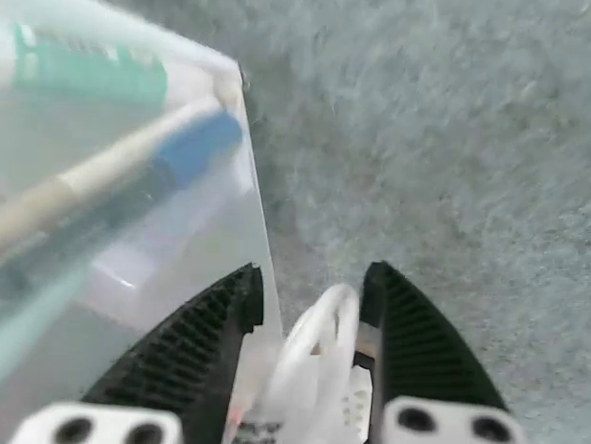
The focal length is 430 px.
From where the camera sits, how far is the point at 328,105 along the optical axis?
192 millimetres

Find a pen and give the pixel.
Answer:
(187, 152)

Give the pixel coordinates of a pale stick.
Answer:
[85,176]

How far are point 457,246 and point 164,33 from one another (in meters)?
0.17

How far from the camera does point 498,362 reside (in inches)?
10.22

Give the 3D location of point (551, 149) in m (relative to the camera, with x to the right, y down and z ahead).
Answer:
(0.116, -0.033, 0.198)

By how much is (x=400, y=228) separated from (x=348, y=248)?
0.03m

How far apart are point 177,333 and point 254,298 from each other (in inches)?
1.10

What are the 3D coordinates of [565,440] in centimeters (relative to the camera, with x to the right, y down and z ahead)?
(18.0, 14.6, 29.0)

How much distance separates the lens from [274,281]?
0.780ft

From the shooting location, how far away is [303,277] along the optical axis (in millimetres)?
236

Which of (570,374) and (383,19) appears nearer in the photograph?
(383,19)

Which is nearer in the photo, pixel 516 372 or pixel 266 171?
pixel 266 171

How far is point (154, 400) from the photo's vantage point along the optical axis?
0.08 m

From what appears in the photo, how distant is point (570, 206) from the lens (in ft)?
0.69

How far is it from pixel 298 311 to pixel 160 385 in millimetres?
165

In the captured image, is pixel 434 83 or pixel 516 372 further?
pixel 516 372

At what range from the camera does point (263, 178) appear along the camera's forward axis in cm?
20.9

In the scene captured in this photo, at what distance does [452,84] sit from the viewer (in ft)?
0.61
